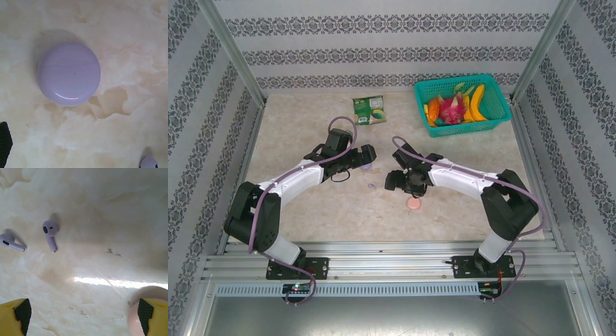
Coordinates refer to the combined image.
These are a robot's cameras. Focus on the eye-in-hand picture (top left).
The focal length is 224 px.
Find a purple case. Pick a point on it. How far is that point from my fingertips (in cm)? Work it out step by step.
Where the fingertips would meet: at (119, 135), depth ≈ 9.4 cm
Purple case: at (68, 73), depth ≈ 16.3 cm
Ahead = object depth - fingertip depth = 16.3 - 9.4 = 6.9 cm
Right of the fingertips ≈ -3.7 cm
Down from the fingertips ≈ -2.0 cm
Total distance = √(ahead² + right² + down²) = √(6.9² + (-3.7)² + (-2.0)²) = 8.1 cm
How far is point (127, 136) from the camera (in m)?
0.208
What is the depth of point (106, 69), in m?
0.202
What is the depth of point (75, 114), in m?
0.184
